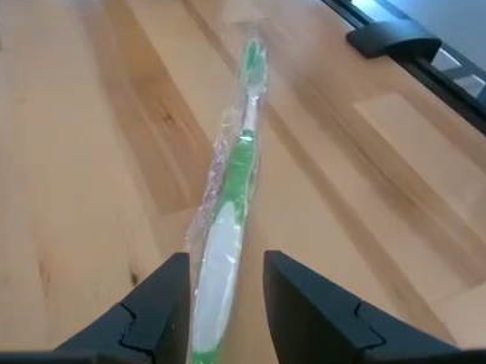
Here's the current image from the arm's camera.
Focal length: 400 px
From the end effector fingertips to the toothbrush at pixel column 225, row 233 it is 0.05 metres.
